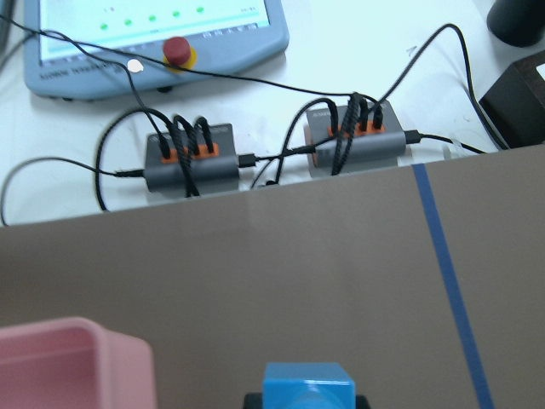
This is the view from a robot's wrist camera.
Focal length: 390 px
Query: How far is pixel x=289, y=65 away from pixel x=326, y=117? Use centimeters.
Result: 9.6 centimeters
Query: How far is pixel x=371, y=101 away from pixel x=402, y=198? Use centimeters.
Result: 17.6 centimeters
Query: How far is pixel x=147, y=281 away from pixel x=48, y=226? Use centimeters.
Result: 9.6 centimeters
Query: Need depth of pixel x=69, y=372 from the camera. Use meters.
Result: 0.283 meters
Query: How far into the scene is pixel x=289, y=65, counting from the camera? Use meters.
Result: 0.491 meters
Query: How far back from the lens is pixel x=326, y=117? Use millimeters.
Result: 448 millimeters
